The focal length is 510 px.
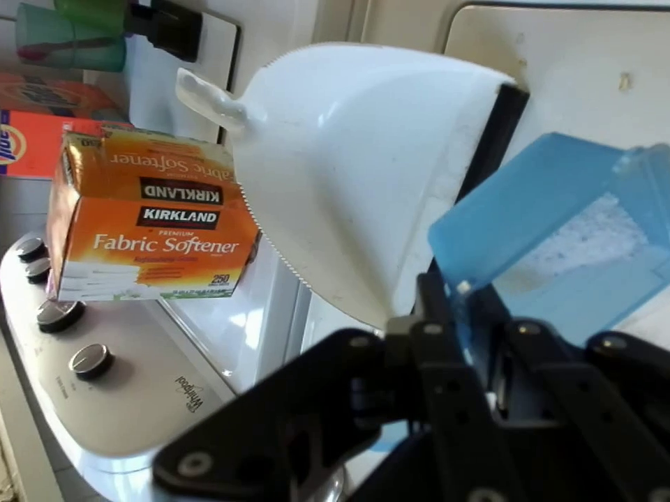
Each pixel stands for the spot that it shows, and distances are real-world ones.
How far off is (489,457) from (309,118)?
0.409 meters

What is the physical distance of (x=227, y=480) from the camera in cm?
8.3

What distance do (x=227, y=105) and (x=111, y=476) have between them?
1.432 ft

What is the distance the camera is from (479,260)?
154 mm

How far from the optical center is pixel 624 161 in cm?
14.1

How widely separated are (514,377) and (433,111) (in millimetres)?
285

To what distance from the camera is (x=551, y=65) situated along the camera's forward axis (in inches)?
12.13

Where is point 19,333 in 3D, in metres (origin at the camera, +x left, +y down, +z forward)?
(0.484, 0.127, 0.809)

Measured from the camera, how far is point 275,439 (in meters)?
0.090

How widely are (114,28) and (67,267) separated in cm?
49.1

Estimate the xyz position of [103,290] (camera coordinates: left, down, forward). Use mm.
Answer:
(226, 39, 512)

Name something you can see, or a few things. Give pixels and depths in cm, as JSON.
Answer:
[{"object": "white dustpan", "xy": [353, 154], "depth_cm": 43.9}, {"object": "fabric softener box", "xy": [151, 238], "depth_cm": 49.5}, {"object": "translucent blue scoop", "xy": [514, 202], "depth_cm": 15.8}, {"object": "Tide box", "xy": [40, 133], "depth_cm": 74.3}]

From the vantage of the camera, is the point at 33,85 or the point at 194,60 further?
the point at 33,85

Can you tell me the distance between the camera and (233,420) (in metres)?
0.095

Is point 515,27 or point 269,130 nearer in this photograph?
point 515,27

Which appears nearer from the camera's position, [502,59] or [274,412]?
[274,412]

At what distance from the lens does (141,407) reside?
62.1 cm

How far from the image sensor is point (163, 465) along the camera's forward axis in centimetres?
8.4
